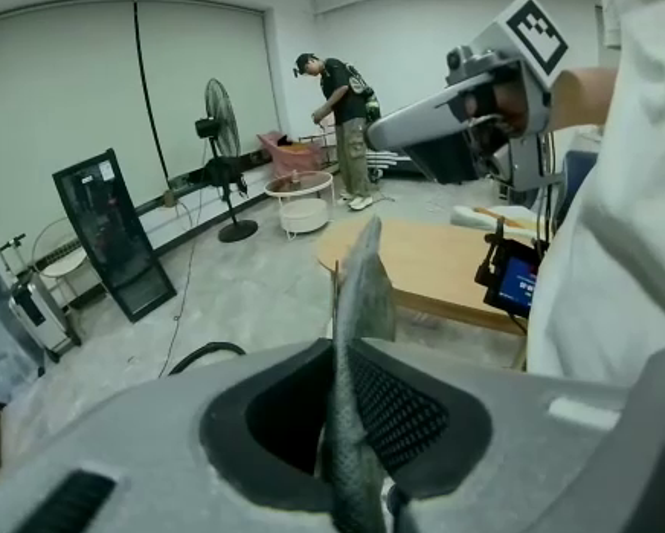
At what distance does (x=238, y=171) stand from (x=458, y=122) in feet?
9.18

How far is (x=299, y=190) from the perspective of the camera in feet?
5.78

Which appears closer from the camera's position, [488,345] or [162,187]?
[488,345]

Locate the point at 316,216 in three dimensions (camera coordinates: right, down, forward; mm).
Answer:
(-141, -436, 1961)

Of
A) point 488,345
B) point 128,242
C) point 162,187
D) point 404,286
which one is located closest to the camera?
point 404,286

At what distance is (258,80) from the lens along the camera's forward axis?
7.966ft

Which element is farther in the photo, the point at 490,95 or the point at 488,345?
the point at 488,345

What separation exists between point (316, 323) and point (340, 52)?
4.03 metres

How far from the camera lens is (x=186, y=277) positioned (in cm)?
169.3

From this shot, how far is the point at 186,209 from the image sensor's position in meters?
2.10

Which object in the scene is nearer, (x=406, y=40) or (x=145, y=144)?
(x=145, y=144)

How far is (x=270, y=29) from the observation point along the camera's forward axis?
6.876ft

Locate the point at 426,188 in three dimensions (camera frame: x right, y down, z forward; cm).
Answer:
(122.7, -98.7, 273.3)

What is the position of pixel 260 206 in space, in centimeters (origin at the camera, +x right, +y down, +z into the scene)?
(-91.9, -73.2, 275.7)

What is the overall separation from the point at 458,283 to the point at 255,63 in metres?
3.48

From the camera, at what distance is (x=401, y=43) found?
2.32 meters

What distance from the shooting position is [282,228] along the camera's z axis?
7.234 feet

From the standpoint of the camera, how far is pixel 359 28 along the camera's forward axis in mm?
2403

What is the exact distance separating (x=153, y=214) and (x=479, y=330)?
2807 mm

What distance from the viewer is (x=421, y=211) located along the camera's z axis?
7.328ft

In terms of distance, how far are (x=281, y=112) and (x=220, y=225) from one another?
6.270ft

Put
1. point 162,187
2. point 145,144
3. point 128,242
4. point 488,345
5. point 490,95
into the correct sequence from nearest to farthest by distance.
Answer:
point 490,95 < point 488,345 < point 128,242 < point 145,144 < point 162,187

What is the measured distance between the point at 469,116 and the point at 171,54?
9.811 feet
